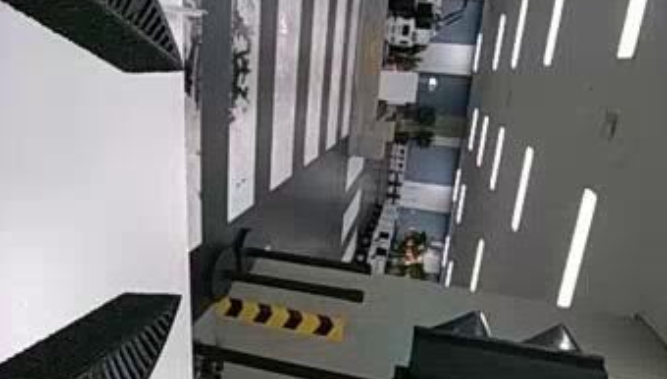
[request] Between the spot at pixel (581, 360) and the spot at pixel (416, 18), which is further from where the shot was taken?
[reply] the spot at pixel (416, 18)
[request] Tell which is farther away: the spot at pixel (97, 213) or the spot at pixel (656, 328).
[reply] the spot at pixel (656, 328)
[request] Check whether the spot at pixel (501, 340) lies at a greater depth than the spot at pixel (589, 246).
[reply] nope
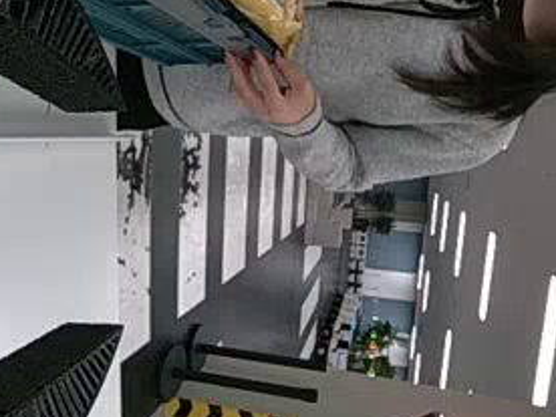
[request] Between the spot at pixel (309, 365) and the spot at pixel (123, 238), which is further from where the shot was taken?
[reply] the spot at pixel (309, 365)
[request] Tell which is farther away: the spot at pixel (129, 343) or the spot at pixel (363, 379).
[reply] the spot at pixel (363, 379)
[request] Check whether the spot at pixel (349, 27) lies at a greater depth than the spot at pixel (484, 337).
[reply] nope
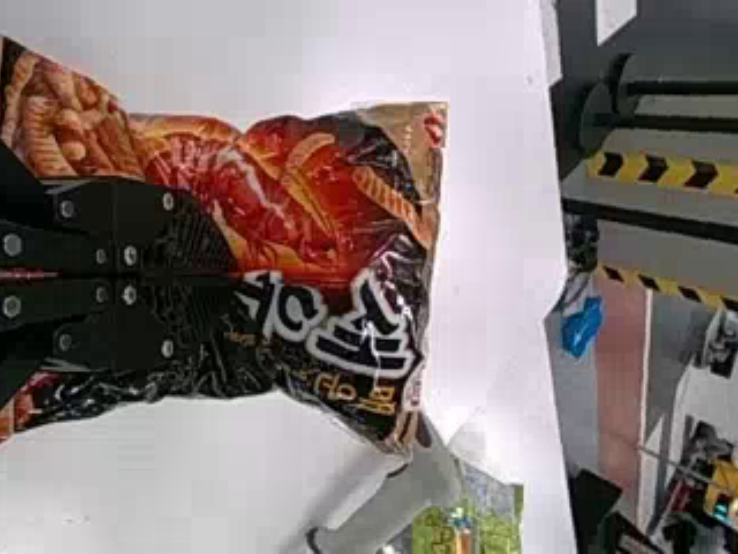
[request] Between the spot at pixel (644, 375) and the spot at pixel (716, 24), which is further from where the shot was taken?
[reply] the spot at pixel (644, 375)
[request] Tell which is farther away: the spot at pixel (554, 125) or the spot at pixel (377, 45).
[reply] the spot at pixel (554, 125)
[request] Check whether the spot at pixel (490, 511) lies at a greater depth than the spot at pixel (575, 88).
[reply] nope
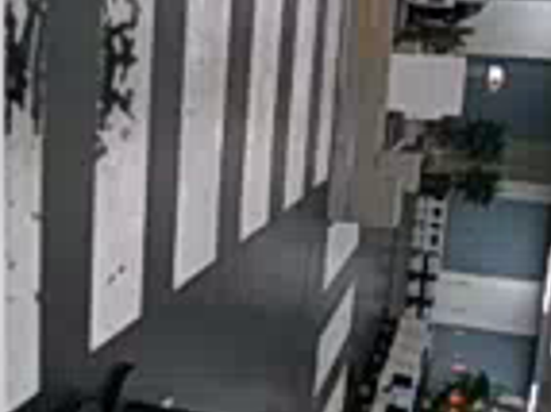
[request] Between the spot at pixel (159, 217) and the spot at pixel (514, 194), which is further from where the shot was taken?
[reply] the spot at pixel (514, 194)
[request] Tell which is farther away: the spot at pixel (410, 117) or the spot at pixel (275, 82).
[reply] the spot at pixel (410, 117)
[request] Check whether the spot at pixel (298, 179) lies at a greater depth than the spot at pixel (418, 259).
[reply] nope
